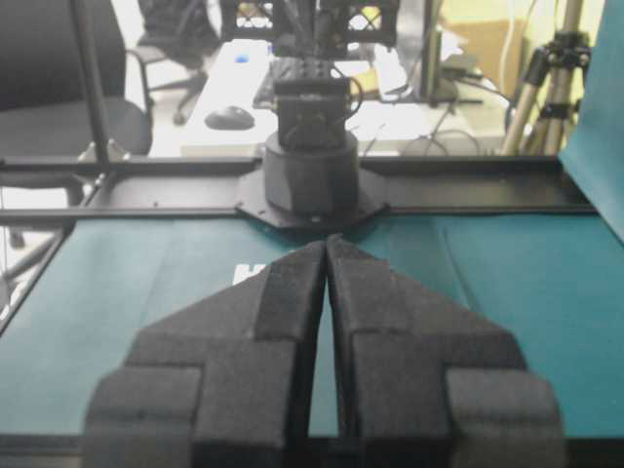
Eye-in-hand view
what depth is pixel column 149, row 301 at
0.569m
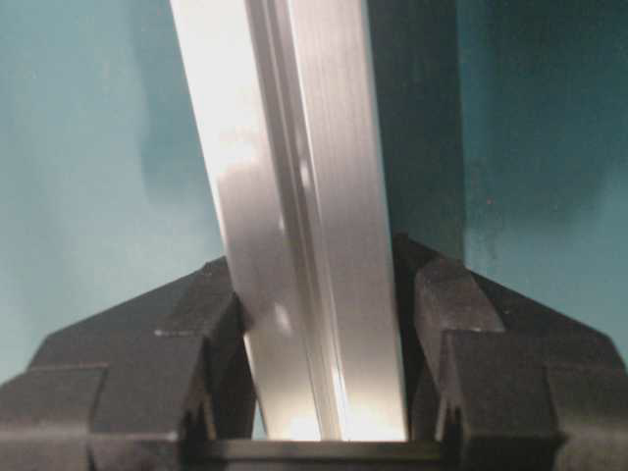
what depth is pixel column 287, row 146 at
0.110m
